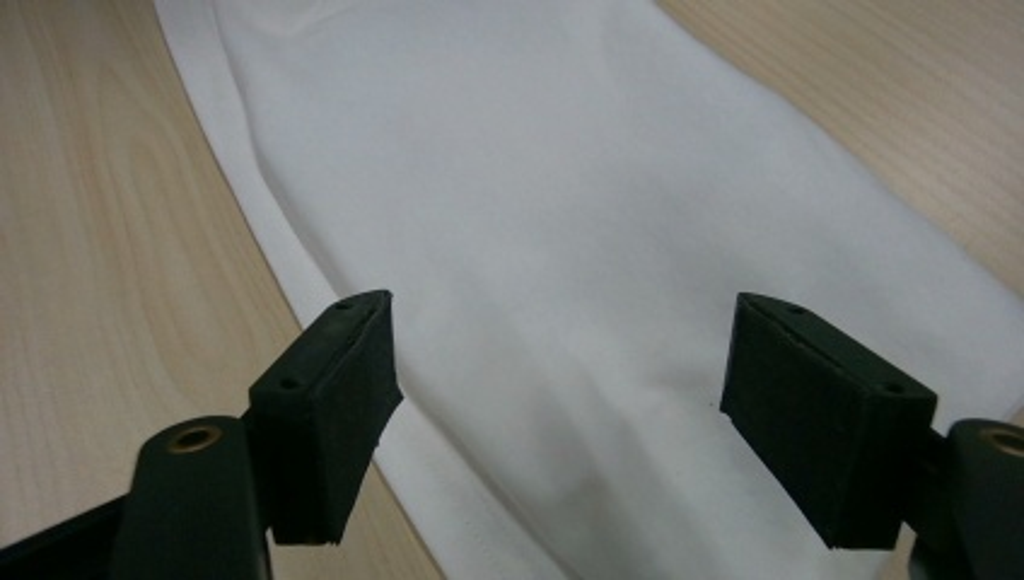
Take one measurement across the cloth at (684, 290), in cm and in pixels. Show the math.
Physical span ≈ 23.9 cm
Endpoints: (283, 290), (1010, 290)
Span in the image = 1010 - 283 = 727 px
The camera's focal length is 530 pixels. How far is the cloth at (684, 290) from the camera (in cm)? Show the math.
Distance = focal length × physical span / span in the image = 530 × 23.9 / 727 = 17.4 cm
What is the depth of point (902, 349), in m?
0.16
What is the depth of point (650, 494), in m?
0.14
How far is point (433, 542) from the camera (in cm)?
13.5
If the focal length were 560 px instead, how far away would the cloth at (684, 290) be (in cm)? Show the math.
Distance = focal length × physical span / span in the image = 560 × 23.9 / 727 = 18.4 cm
